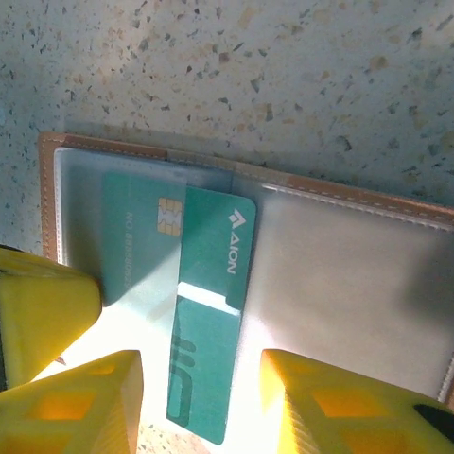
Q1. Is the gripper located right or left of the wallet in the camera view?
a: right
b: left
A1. b: left

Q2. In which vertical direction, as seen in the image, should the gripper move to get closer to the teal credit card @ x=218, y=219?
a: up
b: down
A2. a: up

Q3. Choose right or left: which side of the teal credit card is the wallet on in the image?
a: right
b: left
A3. a: right

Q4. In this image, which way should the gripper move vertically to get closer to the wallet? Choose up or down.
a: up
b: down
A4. a: up

